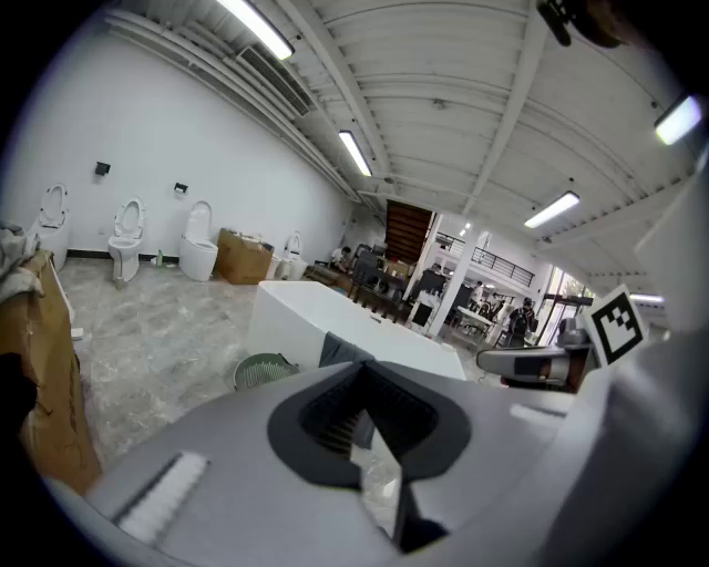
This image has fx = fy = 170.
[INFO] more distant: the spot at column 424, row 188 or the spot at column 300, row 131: spot at column 424, row 188
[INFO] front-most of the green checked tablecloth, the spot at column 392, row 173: not visible
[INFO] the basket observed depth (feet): 2.6
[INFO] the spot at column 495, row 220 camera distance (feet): 9.3
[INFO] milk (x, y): not visible
